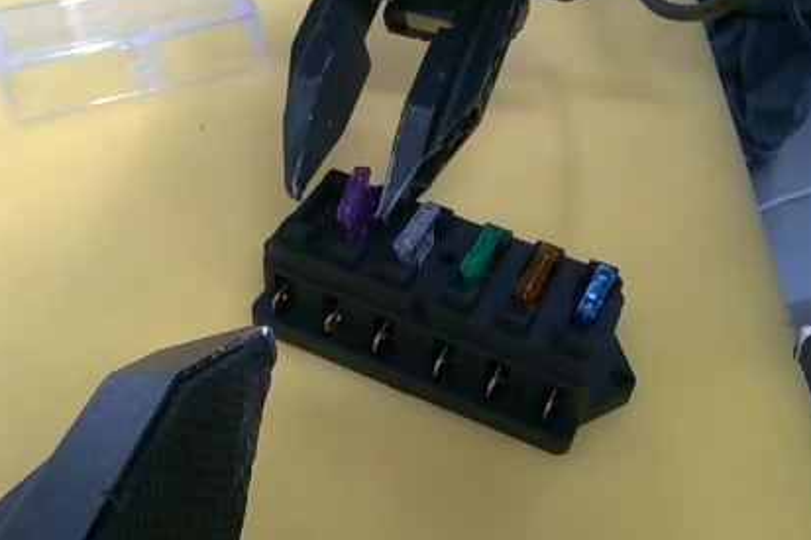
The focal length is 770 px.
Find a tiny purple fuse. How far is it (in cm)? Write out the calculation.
Position in the image: (356, 209)
Endpoints: (346, 234), (370, 174)
Size in pixels = √((370 − 346)² + (234 − 174)²) = 65 px
Actual size ≈ 1.8 cm
Distance from the camera = focal length × actual size ÷ size in pixels = 770 × 1.8 ÷ 65 = 21.3 cm
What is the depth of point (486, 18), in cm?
21.2
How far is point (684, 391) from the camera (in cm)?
22.3
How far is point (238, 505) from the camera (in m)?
0.09
